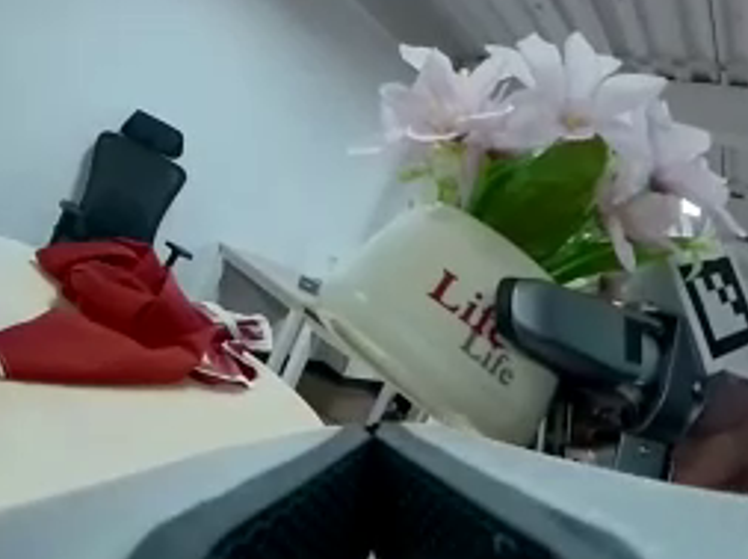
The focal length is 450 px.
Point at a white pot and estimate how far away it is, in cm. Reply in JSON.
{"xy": [415, 306], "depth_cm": 18.0}
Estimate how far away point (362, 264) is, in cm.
19.8
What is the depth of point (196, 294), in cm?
268.9
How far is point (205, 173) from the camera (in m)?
2.563
